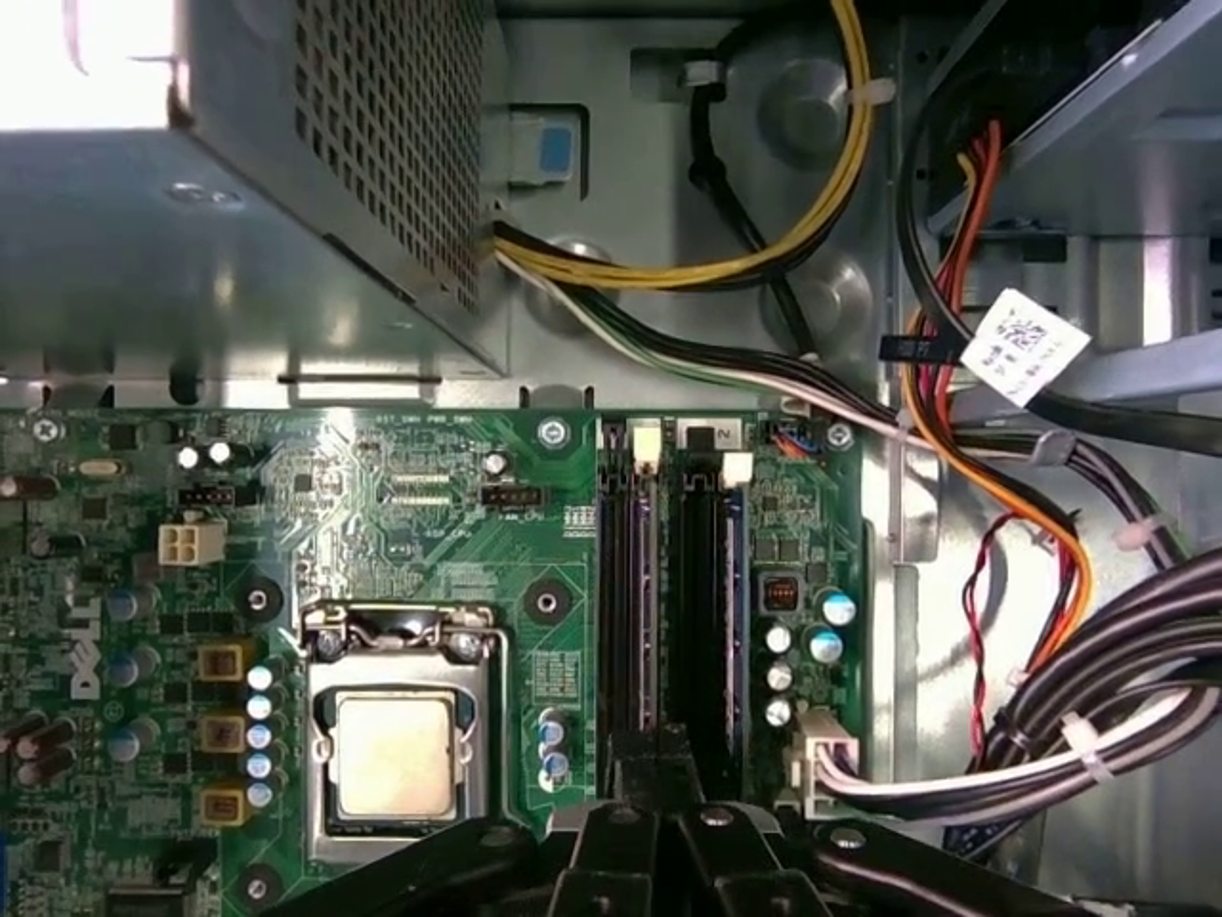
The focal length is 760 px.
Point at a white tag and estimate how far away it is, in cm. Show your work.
Position in the image: (1022, 348)
Edges: (982, 321), (1059, 375)
Apparent span = √((1059 − 982)² + (375 − 321)²) = 94 px
Physical span ≈ 1.3 cm
Distance from the camera = focal length × physical span ÷ apparent span = 760 × 1.3 ÷ 94 = 10.5 cm
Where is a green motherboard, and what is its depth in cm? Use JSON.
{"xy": [556, 518], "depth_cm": 19.3}
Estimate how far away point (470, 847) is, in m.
0.10
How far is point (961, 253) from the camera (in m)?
0.15
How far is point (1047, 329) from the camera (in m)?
0.11
